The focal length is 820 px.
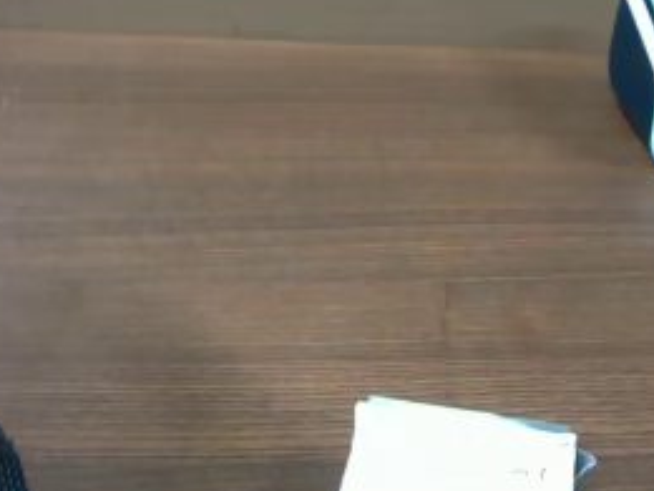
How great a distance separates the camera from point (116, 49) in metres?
0.592

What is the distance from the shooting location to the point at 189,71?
0.567m

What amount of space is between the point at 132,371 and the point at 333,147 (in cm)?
19.7

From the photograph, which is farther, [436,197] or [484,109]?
[484,109]

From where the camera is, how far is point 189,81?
21.91 inches

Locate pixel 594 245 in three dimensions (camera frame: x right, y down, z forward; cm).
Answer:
(14.1, 0.0, 41.6)

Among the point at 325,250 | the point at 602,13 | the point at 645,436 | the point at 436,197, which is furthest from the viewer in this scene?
the point at 602,13

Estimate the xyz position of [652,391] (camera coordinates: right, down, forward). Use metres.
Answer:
(0.137, 0.062, 0.334)

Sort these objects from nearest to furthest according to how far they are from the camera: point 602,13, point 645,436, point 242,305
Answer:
point 645,436
point 242,305
point 602,13

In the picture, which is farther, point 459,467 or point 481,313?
point 481,313

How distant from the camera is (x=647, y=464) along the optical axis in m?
0.305

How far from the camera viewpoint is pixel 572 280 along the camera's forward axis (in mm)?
392

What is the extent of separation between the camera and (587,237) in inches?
16.54

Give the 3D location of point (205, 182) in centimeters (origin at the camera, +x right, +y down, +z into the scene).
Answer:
(-6.5, -3.5, 45.9)

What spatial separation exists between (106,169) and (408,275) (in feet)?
0.600

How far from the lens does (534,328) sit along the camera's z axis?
366 mm

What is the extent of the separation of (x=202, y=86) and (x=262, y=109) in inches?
2.00

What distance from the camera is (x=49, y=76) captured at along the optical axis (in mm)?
554

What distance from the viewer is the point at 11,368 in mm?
349

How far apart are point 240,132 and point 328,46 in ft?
0.463

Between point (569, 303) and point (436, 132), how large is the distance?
167 mm

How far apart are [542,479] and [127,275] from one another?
21.5cm

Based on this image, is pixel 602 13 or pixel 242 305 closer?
pixel 242 305
